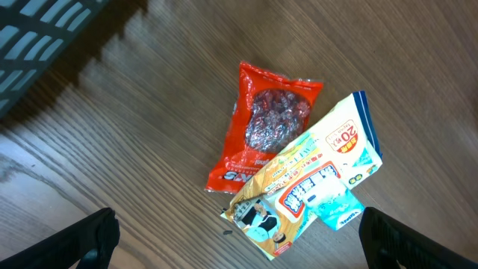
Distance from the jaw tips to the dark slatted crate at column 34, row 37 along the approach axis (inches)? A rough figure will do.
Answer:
Around 5 in to go.
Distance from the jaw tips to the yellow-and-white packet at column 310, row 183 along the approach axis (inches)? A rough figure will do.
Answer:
Around 7 in to go.
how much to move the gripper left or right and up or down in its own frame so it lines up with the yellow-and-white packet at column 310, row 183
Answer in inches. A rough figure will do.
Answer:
You'd move 3 in right and 4 in down.
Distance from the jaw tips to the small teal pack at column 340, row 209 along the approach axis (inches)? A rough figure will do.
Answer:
Around 6 in to go.
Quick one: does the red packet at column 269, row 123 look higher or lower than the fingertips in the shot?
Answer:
In the shot, the red packet at column 269, row 123 appears higher than the fingertips.
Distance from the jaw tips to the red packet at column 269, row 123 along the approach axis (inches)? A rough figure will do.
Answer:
Around 7 in to go.
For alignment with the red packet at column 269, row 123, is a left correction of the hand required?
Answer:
No
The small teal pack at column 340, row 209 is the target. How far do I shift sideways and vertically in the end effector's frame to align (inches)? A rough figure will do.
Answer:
It's 5 in right and 6 in down.
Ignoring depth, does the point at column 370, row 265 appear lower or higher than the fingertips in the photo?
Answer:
In the photo, the point at column 370, row 265 appears lower than the fingertips.
